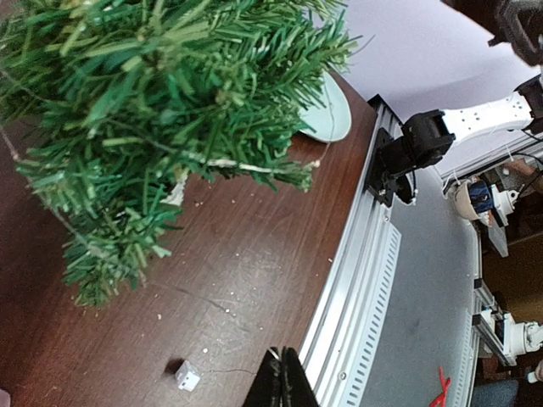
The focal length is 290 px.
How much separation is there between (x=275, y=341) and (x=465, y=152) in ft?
2.251

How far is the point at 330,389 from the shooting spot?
0.994 feet

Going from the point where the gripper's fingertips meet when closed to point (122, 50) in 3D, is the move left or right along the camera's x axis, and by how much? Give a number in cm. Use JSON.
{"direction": "left", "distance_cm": 3.7}

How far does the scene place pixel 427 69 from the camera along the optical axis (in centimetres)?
54.1

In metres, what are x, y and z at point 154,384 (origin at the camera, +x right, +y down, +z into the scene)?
(-0.111, 0.154, 0.207)

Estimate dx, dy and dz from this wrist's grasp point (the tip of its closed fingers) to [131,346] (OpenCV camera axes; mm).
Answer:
(-131, 65, 116)

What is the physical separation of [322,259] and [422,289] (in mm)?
258

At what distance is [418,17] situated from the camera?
457mm

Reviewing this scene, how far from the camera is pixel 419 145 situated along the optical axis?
0.423m

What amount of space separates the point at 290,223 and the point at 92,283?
0.252 m

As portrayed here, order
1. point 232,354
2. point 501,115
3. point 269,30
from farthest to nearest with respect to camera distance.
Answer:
1. point 501,115
2. point 232,354
3. point 269,30

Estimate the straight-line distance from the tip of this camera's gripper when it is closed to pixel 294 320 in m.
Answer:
0.231

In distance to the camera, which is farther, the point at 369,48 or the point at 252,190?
the point at 369,48

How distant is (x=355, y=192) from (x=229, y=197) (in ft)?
0.751

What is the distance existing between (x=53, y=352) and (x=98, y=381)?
0.152ft

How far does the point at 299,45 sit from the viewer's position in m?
0.131

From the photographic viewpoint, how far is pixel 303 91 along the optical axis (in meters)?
0.142

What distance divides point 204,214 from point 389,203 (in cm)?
34.4

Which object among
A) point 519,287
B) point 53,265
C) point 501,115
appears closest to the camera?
point 53,265

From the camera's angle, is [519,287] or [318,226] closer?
[318,226]

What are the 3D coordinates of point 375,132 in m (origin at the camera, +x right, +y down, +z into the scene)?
(0.206, -0.170, 0.572)

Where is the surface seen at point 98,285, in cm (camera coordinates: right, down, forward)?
(-10.4, 4.2, 13.9)

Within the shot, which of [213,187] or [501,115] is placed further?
[501,115]

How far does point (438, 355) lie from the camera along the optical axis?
45.5 centimetres

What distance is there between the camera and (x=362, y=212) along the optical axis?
17.62 inches

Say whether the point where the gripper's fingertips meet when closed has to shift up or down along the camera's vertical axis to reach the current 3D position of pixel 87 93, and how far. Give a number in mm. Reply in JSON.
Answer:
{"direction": "up", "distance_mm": 83}

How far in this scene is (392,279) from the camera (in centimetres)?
43.8
